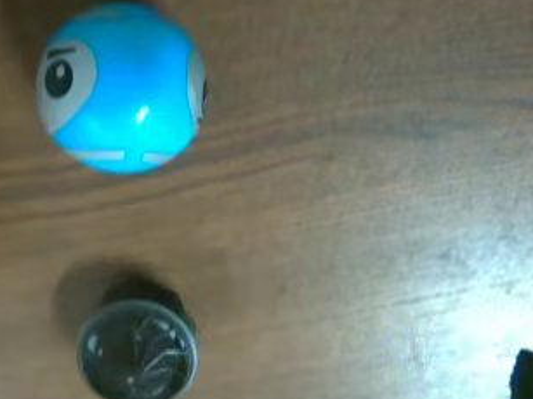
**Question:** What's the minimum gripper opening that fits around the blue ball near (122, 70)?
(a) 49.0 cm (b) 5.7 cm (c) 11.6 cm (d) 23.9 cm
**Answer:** (b)

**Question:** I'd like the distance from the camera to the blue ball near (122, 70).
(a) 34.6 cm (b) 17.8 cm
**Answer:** (b)

